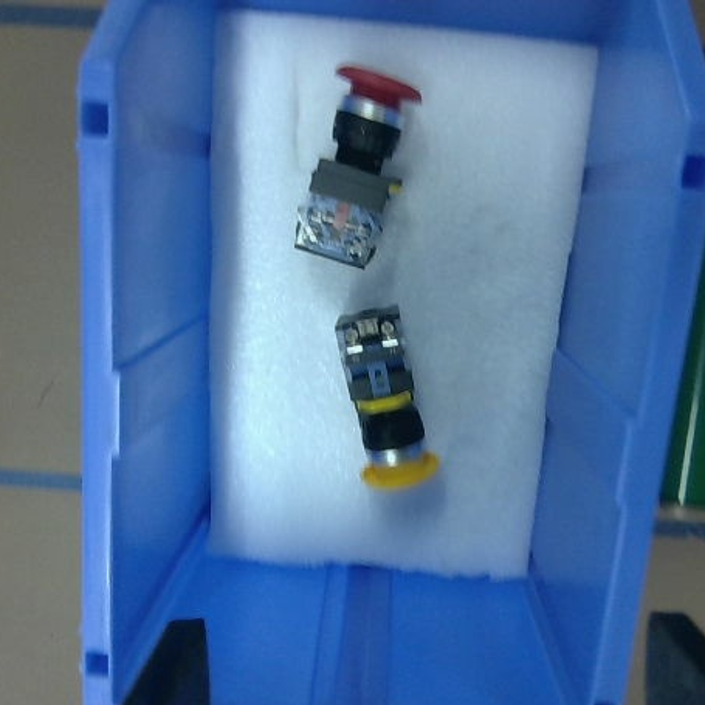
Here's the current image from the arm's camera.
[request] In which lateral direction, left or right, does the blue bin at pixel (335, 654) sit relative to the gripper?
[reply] left
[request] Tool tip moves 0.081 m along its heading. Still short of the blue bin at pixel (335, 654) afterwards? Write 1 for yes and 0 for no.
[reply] 1
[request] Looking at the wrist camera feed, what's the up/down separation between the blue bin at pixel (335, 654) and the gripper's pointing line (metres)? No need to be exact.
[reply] 0.08 m down
